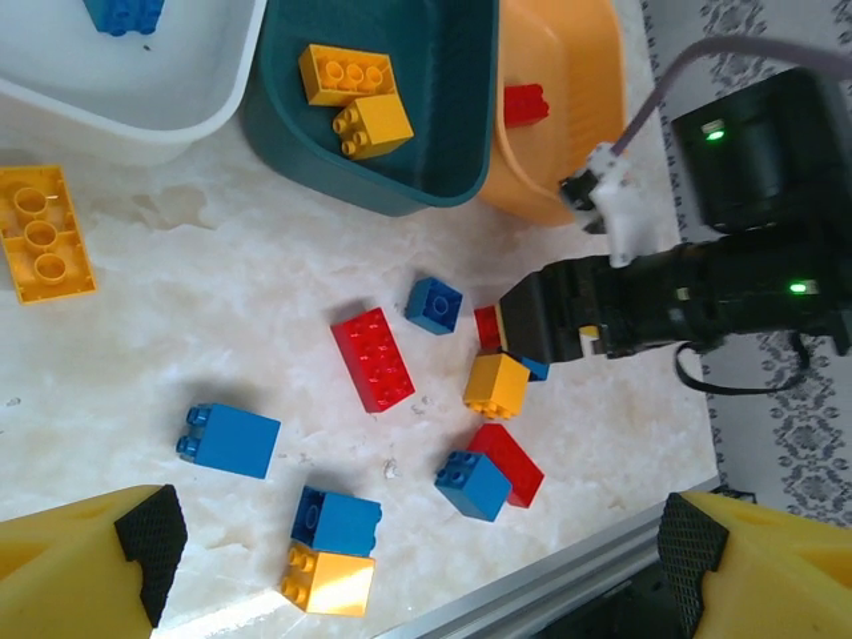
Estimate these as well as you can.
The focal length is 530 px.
**Tell me the sideways offset of the red brick near (x=526, y=104) relative to the end effector. I need it in cm. Return JSON. Count right as positive.**
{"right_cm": 9.4}

**How much should the claw move across and up or down to aim at the yellow brick near (x=47, y=233) in cm? Return JSON. Positive means right and down.**
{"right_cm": -17.8, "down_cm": -0.2}

**Determine, in the wrist camera frame, whether the TCP must shift up or down to point straight at the red brick near (x=526, y=104). Return JSON.**
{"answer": "up"}

**I need the approach-axis distance from the fingertips to the red brick near (x=526, y=104). I need it in cm. Return JSON.**
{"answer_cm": 43.8}

